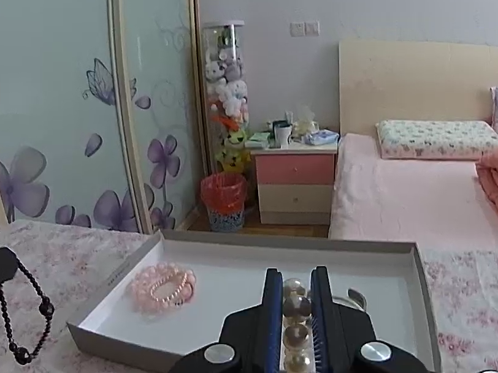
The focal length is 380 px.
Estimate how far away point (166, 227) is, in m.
1.942
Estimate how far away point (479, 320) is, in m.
0.328
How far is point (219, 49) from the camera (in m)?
2.065
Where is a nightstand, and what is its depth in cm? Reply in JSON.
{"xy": [295, 177], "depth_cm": 207.3}
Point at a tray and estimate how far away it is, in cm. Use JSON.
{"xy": [108, 327], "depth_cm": 33.4}
